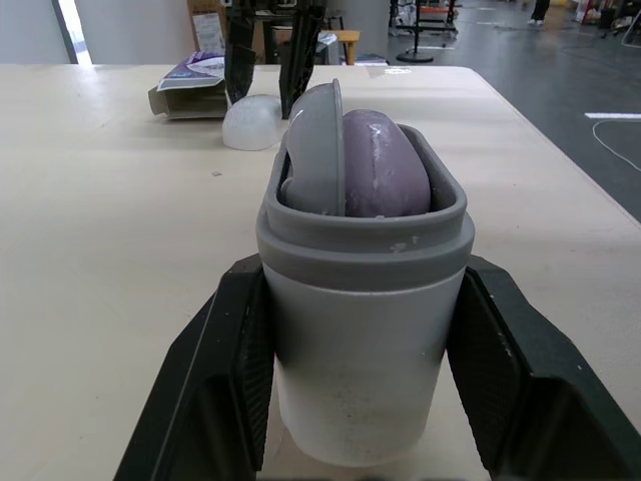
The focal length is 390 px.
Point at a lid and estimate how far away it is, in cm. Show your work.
Position in the image: (249, 123)
Opposite edges: (223, 122), (280, 122)
Size in pixels = 280 − 223 = 57 px
True size ≈ 4.5 cm
Distance = focal length × true size / size in pixels = 390 × 4.5 / 57 = 30.8 cm
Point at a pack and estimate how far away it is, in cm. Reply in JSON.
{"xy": [189, 87], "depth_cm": 33.3}
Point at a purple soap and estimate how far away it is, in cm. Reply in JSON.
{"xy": [381, 164], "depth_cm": 7.3}
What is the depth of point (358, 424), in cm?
8.4
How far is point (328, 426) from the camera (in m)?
0.086
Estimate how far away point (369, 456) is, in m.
0.089
